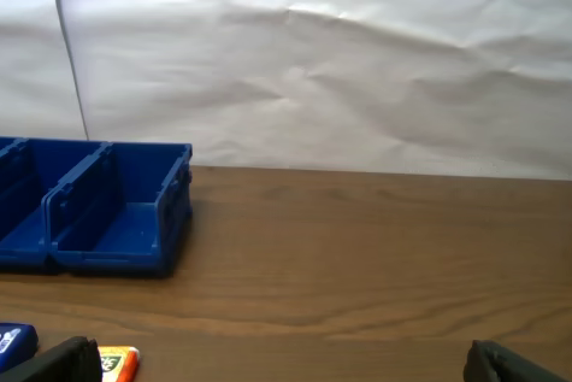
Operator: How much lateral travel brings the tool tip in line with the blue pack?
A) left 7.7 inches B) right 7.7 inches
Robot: A
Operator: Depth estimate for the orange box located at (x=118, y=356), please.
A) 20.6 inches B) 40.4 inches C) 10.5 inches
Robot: C
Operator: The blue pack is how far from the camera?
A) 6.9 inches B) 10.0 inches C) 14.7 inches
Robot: B
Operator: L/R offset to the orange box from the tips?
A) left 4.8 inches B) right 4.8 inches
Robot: A
